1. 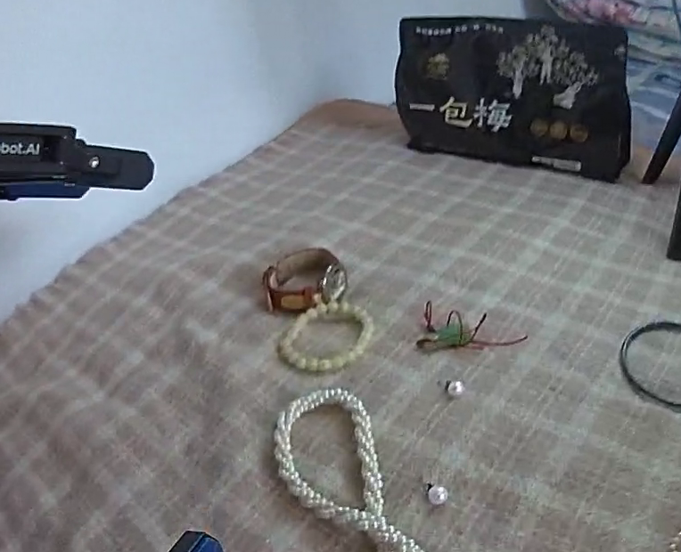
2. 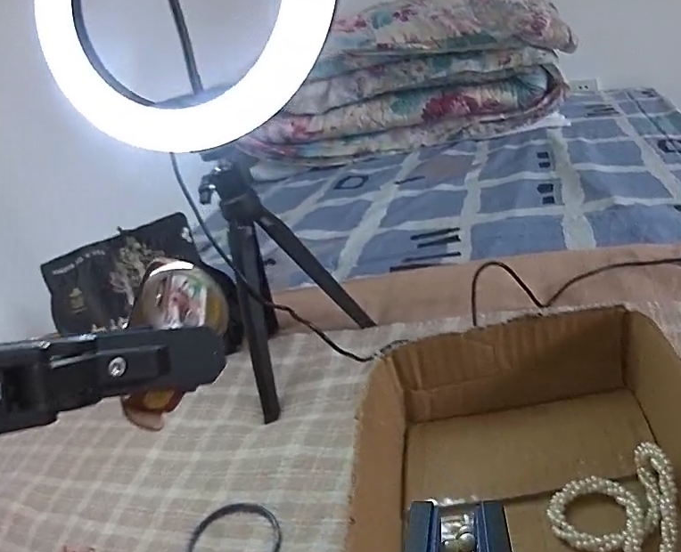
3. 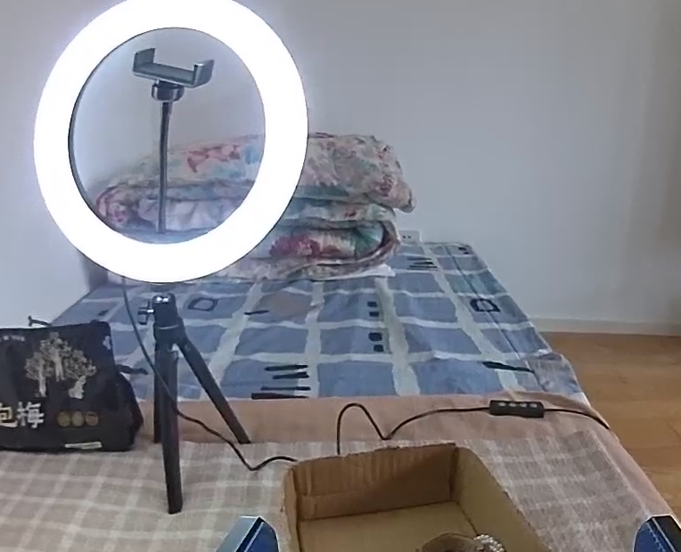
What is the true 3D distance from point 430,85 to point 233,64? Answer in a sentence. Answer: The distance separating point 430,85 and point 233,64 is roughly 126.0 centimetres.
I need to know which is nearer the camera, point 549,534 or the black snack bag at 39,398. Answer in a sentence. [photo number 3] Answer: Between point 549,534 and the black snack bag at 39,398, the one that comes first in depth is point 549,534.
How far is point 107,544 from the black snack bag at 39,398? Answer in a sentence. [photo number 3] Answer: The estimated distance from the black snack bag at 39,398 to point 107,544 is 21.5 centimetres.
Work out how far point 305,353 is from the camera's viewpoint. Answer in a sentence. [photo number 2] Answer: Point 305,353 is at a depth of 49.0 centimetres.
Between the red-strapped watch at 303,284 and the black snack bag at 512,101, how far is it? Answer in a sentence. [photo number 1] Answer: The segment joining the black snack bag at 512,101 and the red-strapped watch at 303,284 has a length of 26.9 centimetres.
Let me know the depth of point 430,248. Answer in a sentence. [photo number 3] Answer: The z-distance from the camera to point 430,248 is 160.3 centimetres.
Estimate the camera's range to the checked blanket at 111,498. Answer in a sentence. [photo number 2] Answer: The distance between the lens and the checked blanket at 111,498 is 39.6 centimetres.
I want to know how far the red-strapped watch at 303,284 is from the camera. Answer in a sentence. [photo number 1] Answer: The distance from the camera to the red-strapped watch at 303,284 is 39.4 centimetres.
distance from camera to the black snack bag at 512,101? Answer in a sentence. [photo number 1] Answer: From where the picture was taken, the black snack bag at 512,101 is about 48.7 centimetres away.
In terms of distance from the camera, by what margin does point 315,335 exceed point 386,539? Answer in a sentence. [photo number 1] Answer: Seen from the camera, point 315,335 lies further off than point 386,539 by about 13.7 centimetres.
